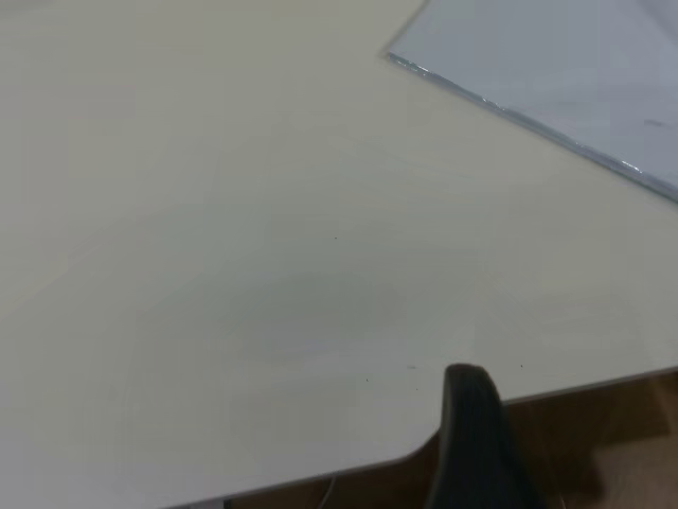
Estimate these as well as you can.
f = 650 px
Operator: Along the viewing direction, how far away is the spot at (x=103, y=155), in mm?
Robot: 561 millimetres
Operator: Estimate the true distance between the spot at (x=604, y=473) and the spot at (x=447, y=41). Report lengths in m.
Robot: 0.970 metres
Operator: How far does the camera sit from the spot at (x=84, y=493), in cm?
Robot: 43.9 centimetres
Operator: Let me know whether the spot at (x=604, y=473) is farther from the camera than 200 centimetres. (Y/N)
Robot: N
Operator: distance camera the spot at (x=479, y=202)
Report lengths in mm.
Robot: 539 millimetres
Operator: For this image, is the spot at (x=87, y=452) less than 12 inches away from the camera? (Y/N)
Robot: N
